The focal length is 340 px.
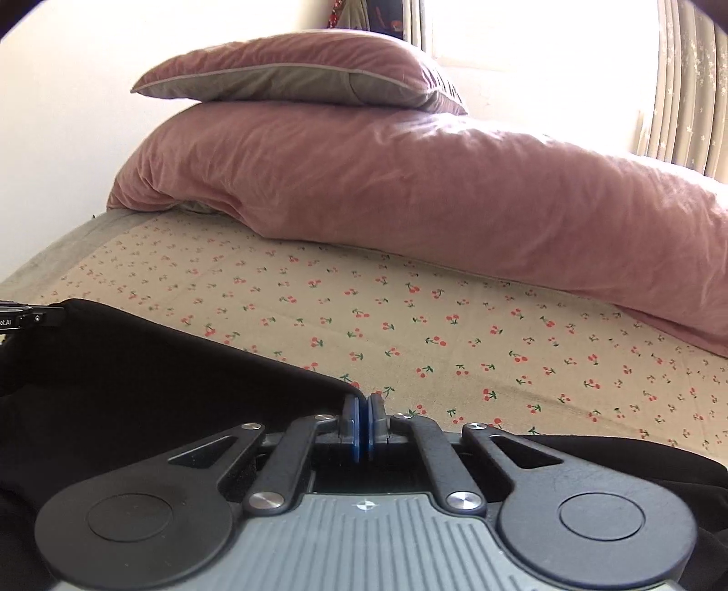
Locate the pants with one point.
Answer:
[135,378]

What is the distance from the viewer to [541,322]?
322mm

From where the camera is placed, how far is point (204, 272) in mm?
385

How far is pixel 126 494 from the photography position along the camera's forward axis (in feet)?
0.158

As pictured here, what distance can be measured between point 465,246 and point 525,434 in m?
0.208

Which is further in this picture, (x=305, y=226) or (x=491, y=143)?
(x=305, y=226)

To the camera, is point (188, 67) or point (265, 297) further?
point (188, 67)

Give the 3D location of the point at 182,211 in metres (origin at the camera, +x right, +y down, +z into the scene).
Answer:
(-0.364, -0.215, 0.563)

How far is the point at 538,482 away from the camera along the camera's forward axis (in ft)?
0.192

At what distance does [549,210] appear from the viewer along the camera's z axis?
298 mm

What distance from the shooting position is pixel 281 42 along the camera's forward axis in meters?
0.365

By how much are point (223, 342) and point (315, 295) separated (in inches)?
4.20

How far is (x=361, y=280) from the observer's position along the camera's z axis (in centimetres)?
37.7

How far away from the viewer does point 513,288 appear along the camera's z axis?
1.213 ft

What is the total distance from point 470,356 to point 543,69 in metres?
2.125

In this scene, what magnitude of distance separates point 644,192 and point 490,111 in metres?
1.921

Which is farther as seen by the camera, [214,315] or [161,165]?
[161,165]

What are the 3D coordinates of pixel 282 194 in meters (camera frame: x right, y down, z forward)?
(-0.105, -0.154, 0.383)
